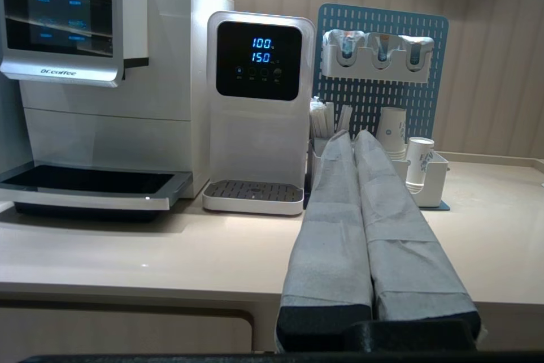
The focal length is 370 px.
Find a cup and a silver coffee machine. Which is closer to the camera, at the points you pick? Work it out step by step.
Cup: at (392, 120), depth ≈ 79.5 cm
Silver coffee machine: at (103, 22), depth ≈ 51.5 cm
Depths: 51.5 < 79.5
Closer: silver coffee machine
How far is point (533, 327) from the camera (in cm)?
51.8
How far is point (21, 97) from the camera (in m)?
0.641
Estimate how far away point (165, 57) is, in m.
0.626
